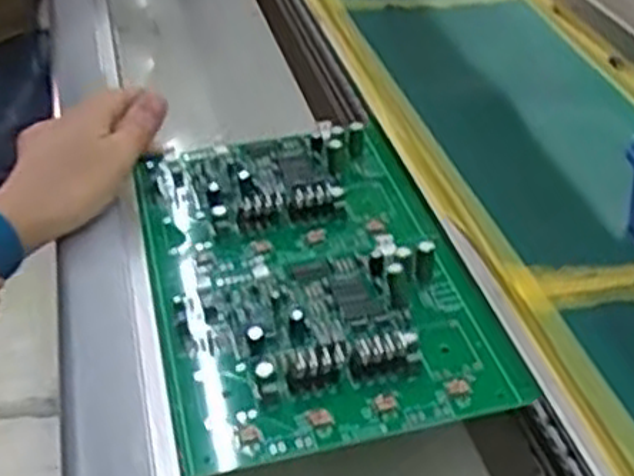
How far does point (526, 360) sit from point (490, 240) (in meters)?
0.083

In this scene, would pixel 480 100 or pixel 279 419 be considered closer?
pixel 279 419

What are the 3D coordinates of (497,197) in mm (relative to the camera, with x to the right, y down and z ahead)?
(125, -28, 632)

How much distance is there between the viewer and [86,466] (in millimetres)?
391

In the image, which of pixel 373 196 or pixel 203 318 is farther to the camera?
pixel 373 196

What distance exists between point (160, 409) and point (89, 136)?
180 millimetres

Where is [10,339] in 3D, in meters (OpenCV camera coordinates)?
(-0.262, 0.087, 0.796)

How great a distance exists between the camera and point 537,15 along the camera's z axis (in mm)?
801

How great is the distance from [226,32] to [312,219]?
2.200 feet

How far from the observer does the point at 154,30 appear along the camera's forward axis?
1.076m

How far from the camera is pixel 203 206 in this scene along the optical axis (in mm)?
553

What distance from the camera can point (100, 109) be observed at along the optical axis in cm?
56.1

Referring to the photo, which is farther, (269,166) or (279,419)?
(269,166)

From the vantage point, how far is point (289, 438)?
0.414 m

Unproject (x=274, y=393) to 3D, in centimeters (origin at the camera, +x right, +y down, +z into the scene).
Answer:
(-1.9, 7.2, 42.8)

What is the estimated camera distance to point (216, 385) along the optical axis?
443mm

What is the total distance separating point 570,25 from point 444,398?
0.444 meters

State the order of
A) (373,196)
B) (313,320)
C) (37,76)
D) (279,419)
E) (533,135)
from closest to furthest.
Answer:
(279,419) < (313,320) < (373,196) < (533,135) < (37,76)

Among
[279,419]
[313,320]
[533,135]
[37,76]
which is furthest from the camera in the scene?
[37,76]

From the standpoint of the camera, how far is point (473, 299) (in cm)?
48.5

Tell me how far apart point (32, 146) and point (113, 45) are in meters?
0.287

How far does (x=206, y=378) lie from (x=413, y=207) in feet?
0.636

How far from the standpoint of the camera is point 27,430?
739 mm
